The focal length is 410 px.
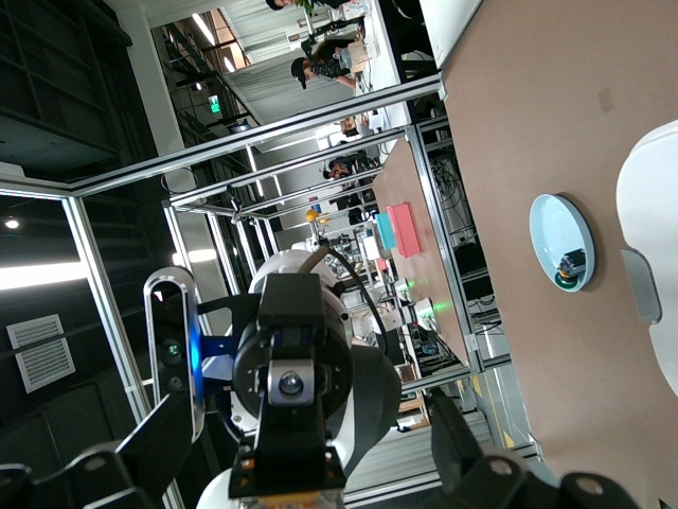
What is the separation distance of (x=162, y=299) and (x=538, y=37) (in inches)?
27.14

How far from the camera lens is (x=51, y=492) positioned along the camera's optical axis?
0.331 ft

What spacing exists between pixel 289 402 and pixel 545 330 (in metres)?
0.87

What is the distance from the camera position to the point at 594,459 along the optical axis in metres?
0.85

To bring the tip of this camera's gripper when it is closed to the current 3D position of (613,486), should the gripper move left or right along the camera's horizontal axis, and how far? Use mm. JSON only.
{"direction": "right", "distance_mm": 75}

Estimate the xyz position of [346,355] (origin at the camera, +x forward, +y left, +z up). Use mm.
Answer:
(282, -4, -68)

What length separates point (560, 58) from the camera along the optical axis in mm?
615

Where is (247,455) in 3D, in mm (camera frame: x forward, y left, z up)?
(209, 48, -102)

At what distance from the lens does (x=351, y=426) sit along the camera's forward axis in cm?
34.6

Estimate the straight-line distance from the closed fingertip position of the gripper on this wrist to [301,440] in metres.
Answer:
0.06

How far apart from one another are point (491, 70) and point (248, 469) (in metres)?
0.90

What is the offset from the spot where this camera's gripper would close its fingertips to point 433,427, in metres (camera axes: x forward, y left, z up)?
(-0.022, -0.043, 0.000)

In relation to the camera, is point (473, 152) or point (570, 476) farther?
point (473, 152)

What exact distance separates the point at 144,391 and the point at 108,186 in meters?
0.66

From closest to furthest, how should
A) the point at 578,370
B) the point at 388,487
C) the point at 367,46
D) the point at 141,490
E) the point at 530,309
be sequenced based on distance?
the point at 141,490
the point at 578,370
the point at 530,309
the point at 388,487
the point at 367,46

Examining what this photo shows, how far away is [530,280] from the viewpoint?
945 mm

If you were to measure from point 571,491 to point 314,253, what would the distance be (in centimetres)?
26.3

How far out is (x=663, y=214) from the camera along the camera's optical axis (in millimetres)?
286

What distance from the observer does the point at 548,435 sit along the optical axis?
1080 millimetres

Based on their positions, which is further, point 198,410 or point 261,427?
point 198,410

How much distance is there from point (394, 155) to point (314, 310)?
2415 mm

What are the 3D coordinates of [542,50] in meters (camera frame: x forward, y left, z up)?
(0.652, -0.323, 0.330)

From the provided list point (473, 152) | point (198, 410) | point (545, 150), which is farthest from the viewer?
point (473, 152)

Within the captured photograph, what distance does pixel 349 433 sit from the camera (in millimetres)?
346

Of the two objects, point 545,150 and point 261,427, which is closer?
point 261,427

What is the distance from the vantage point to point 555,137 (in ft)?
2.24

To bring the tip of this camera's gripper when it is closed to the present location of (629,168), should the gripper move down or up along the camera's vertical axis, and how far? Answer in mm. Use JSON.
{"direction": "up", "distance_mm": 127}
